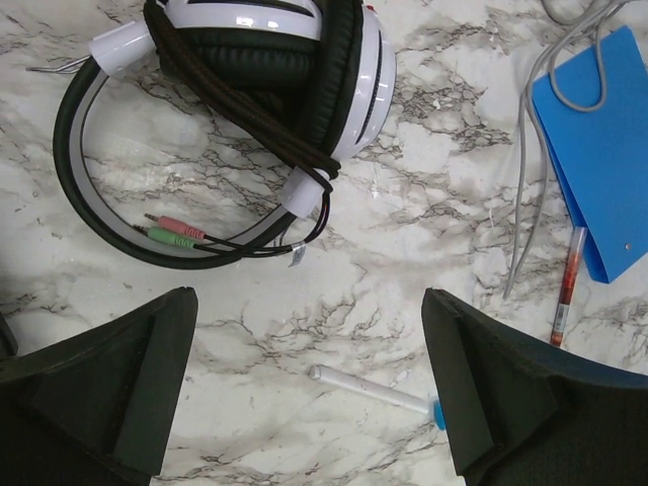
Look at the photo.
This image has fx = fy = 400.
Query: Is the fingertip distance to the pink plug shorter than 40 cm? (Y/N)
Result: Y
